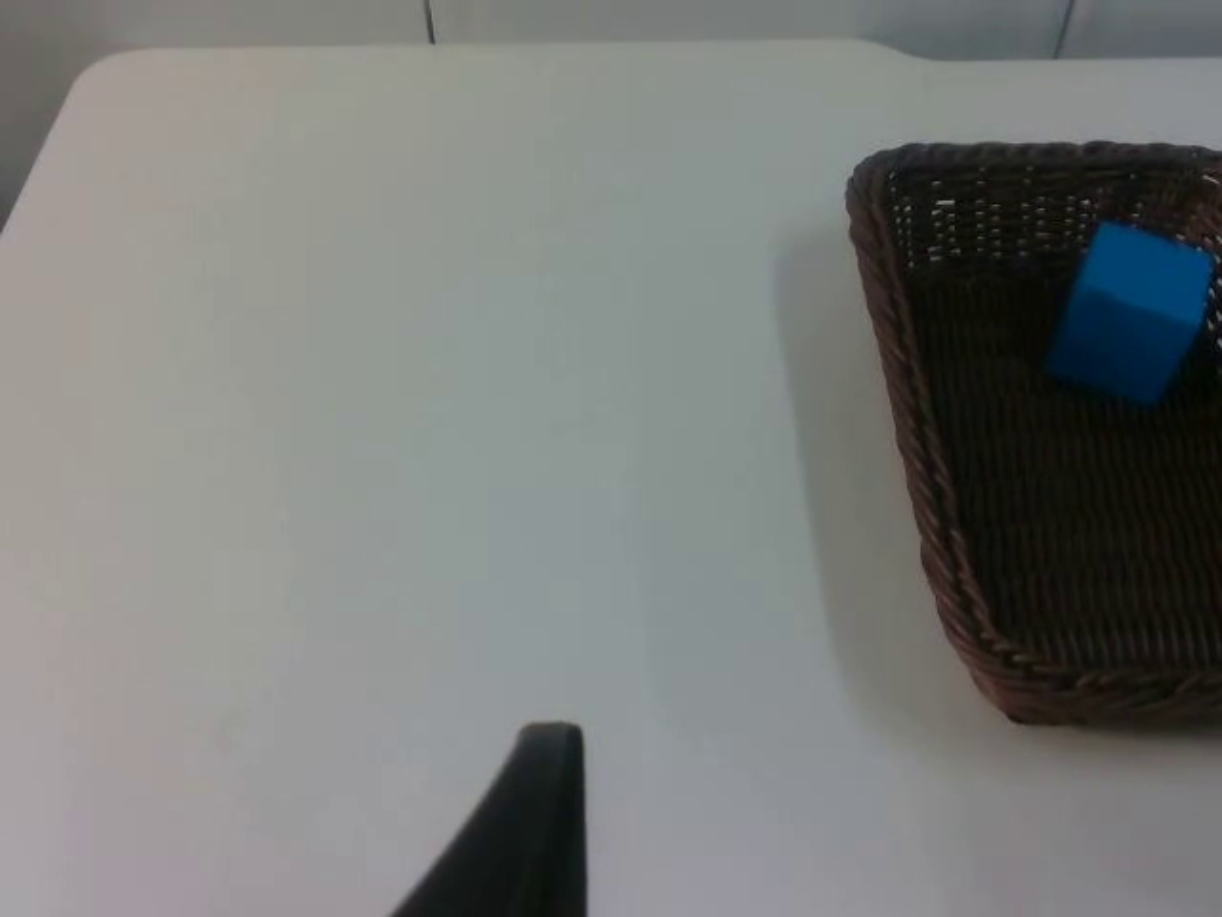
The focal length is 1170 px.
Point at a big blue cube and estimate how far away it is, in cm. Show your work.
Location: (1129, 316)
Edge pixels: (1106, 394), (1160, 236)
Size in pixels = √((1160 − 1106)² + (394 − 236)²) = 167 px
Physical size ≈ 7.0 cm
Depth = focal length × physical size / size in pixels = 1170 × 7.0 / 167 = 49.0 cm
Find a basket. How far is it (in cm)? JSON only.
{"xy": [898, 381], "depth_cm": 45.5}
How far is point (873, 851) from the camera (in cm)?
40.6
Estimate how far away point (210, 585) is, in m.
0.476
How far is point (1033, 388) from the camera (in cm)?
53.3
